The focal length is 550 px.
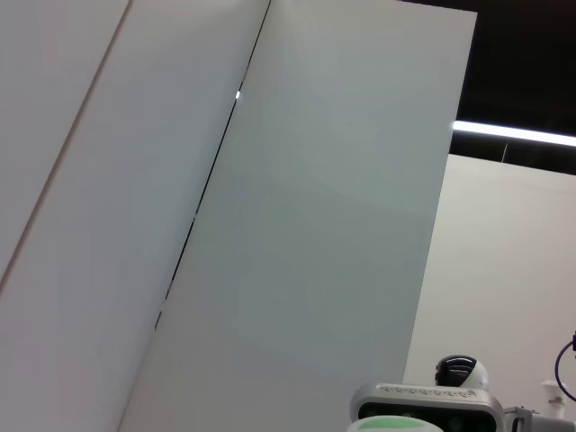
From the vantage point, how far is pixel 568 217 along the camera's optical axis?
2941 millimetres

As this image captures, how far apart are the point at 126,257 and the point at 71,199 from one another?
173 mm

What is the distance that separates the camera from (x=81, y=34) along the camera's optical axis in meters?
0.538

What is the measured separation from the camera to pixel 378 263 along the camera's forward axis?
889 millimetres

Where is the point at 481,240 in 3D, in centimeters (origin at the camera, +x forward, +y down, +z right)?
(290.2, 11.8, 105.2)

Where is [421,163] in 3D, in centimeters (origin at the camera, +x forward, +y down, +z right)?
(94.0, -9.4, 23.9)

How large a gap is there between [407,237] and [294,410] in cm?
32.6

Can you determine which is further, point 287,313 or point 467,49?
point 467,49

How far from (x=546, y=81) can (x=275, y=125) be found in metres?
3.128

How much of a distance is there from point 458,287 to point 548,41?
1629 mm

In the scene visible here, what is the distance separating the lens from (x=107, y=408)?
2.653 feet

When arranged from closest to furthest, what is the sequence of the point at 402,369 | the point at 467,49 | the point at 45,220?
1. the point at 45,220
2. the point at 402,369
3. the point at 467,49

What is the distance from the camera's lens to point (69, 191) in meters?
0.577

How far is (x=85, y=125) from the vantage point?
57.7 centimetres

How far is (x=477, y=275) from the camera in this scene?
2.828 m

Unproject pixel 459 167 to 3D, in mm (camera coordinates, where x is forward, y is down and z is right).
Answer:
(3120, -287, 1004)

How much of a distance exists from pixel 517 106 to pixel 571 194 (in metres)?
1.013

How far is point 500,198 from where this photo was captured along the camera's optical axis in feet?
9.877

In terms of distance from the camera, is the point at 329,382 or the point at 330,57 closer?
the point at 329,382

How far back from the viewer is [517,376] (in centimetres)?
263.0

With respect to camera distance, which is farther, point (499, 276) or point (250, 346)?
point (499, 276)

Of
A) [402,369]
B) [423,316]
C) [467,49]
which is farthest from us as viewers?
[423,316]

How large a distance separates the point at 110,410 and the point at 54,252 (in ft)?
1.147
